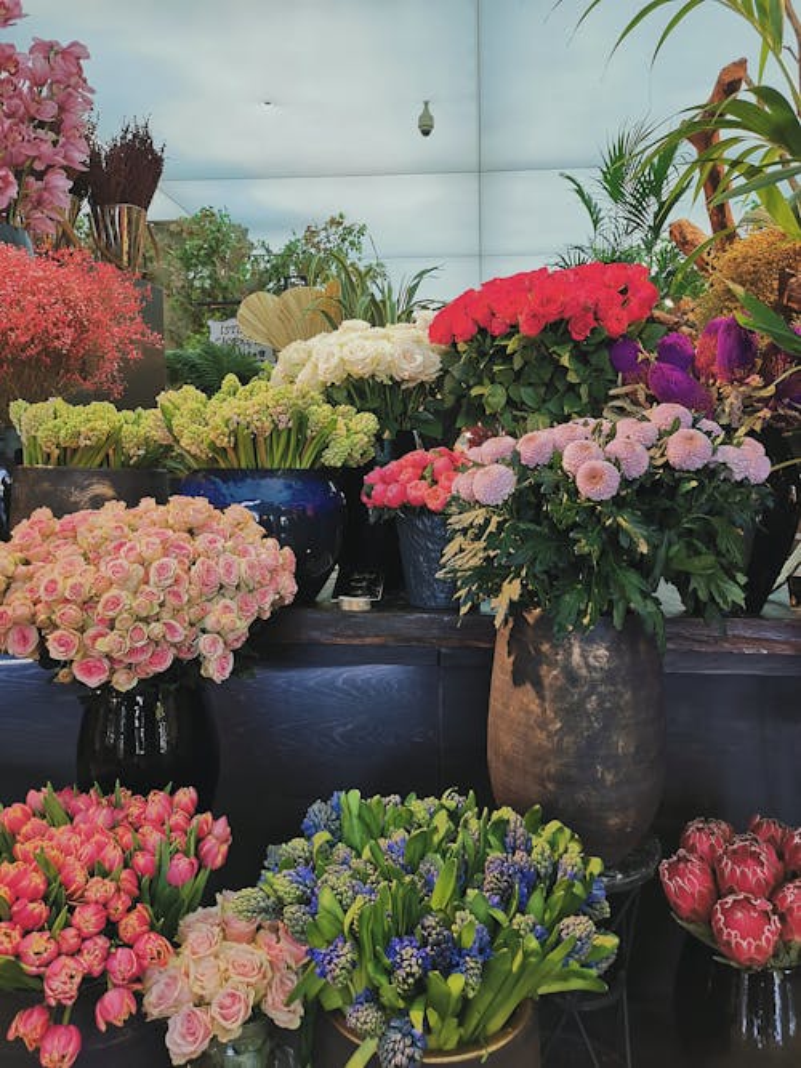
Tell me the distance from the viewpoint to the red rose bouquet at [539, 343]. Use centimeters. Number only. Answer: 353.1
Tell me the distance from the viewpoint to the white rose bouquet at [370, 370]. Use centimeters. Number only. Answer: 370.9
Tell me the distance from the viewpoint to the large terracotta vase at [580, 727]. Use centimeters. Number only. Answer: 312.2
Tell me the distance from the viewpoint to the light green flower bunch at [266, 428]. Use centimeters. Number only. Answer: 355.0
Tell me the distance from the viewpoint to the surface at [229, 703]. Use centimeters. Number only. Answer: 372.8
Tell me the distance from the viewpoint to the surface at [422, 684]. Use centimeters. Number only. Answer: 368.2
